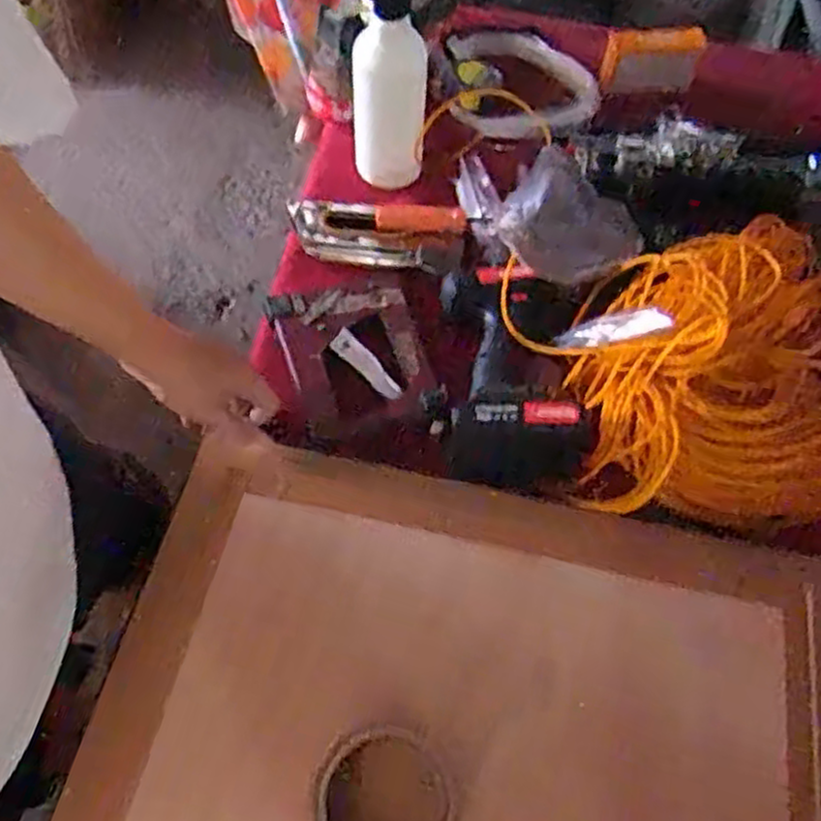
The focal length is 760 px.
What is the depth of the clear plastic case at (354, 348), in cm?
68.3
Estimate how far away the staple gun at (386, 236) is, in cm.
73.8
